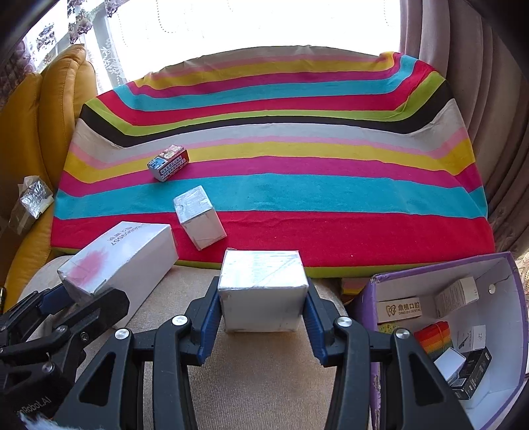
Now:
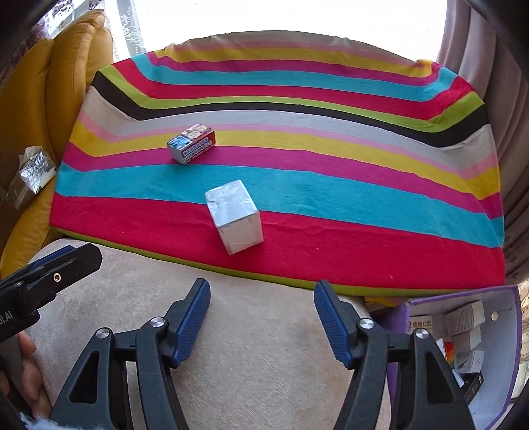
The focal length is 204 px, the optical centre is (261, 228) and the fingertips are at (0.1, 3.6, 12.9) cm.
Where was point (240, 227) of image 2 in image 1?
[201, 223]
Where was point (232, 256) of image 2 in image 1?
[201, 251]
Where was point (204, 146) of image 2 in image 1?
[179, 164]
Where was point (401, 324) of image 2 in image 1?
[369, 301]
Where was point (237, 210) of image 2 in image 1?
[196, 209]
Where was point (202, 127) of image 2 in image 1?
[176, 147]
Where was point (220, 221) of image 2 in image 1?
[182, 219]
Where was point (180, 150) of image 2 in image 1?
[157, 169]
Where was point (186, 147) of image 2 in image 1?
[163, 166]
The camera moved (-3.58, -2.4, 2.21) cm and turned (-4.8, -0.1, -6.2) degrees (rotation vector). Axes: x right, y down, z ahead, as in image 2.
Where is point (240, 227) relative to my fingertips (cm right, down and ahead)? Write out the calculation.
Match in image 1: (201, 223)
Lens distortion: too large to triangulate
Estimated depth ≈ 15.0 cm
Right of the camera = (x - centre x) × depth / focal length = (240 - 261) × 15.0 / 204 = -1.5 cm
Down from the camera = (y - centre y) × depth / focal length = (227 - 228) × 15.0 / 204 = -0.1 cm
Offset = (right, down, depth) - fingertips = (-1.5, -0.1, 15.0) - (0.1, 3.6, 12.9) = (-1.6, -3.7, 2.1) cm
Between the fingers? no
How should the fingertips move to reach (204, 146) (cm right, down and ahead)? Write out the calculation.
Match in image 1: (179, 164)
Lens distortion: too large to triangulate
Estimated depth ≈ 25.0 cm
Right of the camera ≈ -7.6 cm
Down from the camera ≈ -11.0 cm
Offset = (right, down, depth) - fingertips = (-7.6, -11.0, 25.0) - (0.1, 3.6, 12.9) = (-7.7, -14.6, 12.1) cm
Between the fingers? no
